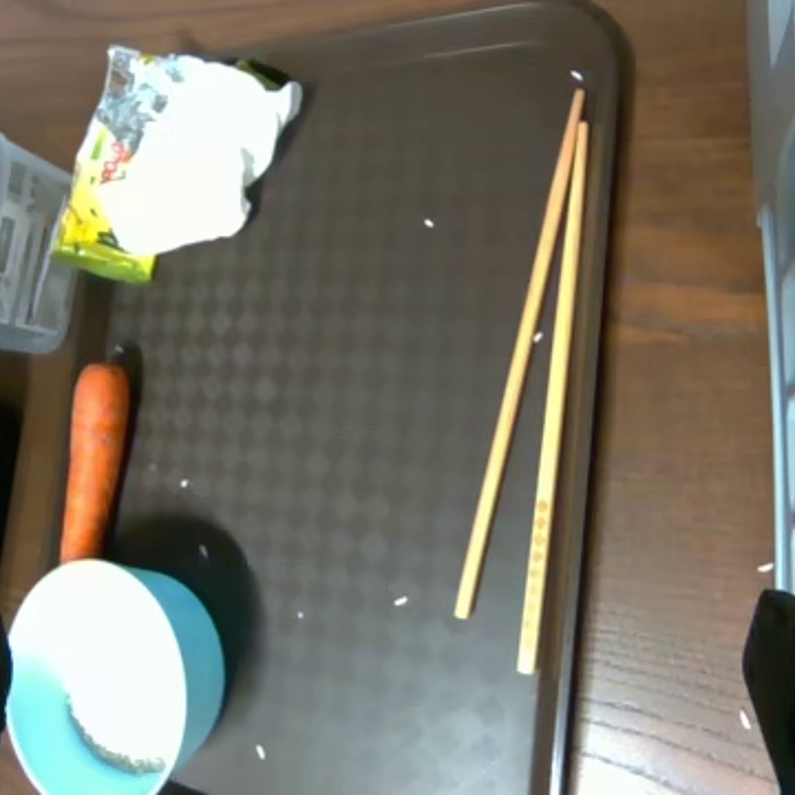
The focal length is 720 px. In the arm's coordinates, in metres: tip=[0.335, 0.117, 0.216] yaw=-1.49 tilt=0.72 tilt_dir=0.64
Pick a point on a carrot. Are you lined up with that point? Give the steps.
Carrot: pixel (102, 389)
Going straight down, the gripper lands at: (613, 557)
Error right in the image ≈ -0.261 m
Error up in the image ≈ 0.084 m
Image right, in the arm's axes = (cos(yaw), sin(yaw)) = (cos(-1.49), sin(-1.49)) = (0.081, -0.997)
Image up, in the arm's axes = (-sin(yaw), cos(yaw)) = (0.997, 0.081)
Move = error right · image right + error up · image up = -0.261 · (0.081, -0.997) + 0.084 · (0.997, 0.081) = (0.063, 0.267) m
Goal = tip + move = (0.335, 0.117) + (0.063, 0.267) = (0.398, 0.384) m
Length of the move = √(0.063² + 0.267²) = 0.274 m
Lined up (within 0.02 m)? 0.274 ≥ 0.02, so no
